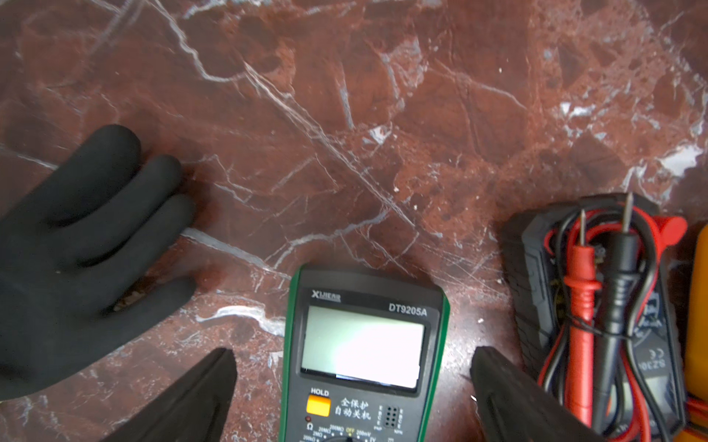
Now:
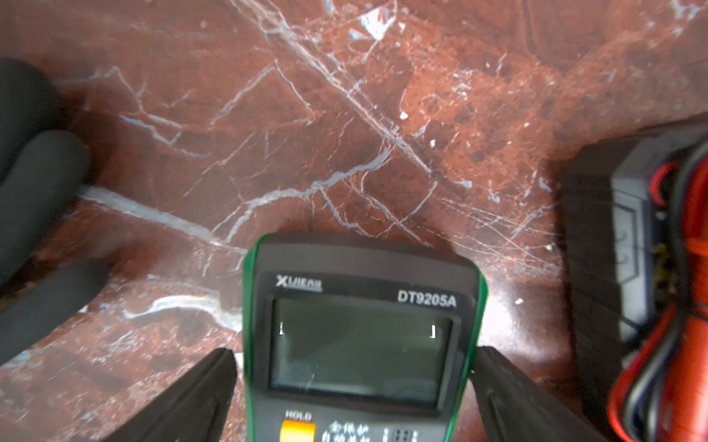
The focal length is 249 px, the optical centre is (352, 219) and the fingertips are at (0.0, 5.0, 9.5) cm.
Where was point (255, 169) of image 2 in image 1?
[298, 220]
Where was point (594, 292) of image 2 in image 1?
[525, 313]
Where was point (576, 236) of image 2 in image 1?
[512, 273]
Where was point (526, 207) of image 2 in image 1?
[480, 252]
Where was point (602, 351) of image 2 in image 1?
[535, 358]
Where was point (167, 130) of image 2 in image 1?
[243, 193]
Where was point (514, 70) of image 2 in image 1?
[467, 164]
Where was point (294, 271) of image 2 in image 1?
[323, 288]
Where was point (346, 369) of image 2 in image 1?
[353, 359]
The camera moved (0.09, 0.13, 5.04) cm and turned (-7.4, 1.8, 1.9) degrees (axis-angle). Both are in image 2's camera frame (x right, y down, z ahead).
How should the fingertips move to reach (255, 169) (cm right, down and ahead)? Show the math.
In image 1: (298, 220)
Lens distortion: small
With the camera's turn undone = (298, 220) rotated by (7.4, -1.8, -1.9) degrees = (289, 190)
Shift in x = 289 - 255 = 34 px
Pixels from centre = 289 - 352 = -63 px
Depth = (focal length × move right - pixels from centre × move ahead) / shift = (249 × 0.09 - (-63) × 5.04) / 34 = (22.41 - (-317.52)) / 34 = 339.93 / 34 = 10.0 cm
Right of the camera = (x - centre x) × depth / focal length = (255 - 352) × 10.0 / 249 = -3.9 cm
Down from the camera = (y - centre y) × depth / focal length = (169 - 219) × 10.0 / 249 = -2.0 cm
From the fingertips = (right, down, depth) - fingertips = (-3.9, -2.0, 10.0) - (0.0, 5.0, 9.5) = (-3.9, -7.0, 0.5) cm
Between the fingers? no
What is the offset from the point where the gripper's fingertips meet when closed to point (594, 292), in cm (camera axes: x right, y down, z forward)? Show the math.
In image 1: (525, 313)
Lens distortion: small
With the camera's turn undone = (525, 313) rotated by (7.4, -1.8, -1.9) degrees = (510, 271)
Shift in x = 510 - 594 = -84 px
Pixels from centre = 510 - 352 = 158 px
Depth = (focal length × move right - pixels from centre × move ahead) / shift = (249 × 0.09 - 158 × 5.04) / (-84) = (22.41 - 796.32) / (-84) = -773.91 / (-84) = 9.2 cm
Right of the camera ≈ 9.0 cm
Down from the camera ≈ 2.5 cm
From the fingertips = (right, down, depth) - fingertips = (9.0, 2.5, 9.2) - (0.0, 5.0, 9.5) = (9.0, -2.5, -0.3) cm
Between the fingers? no
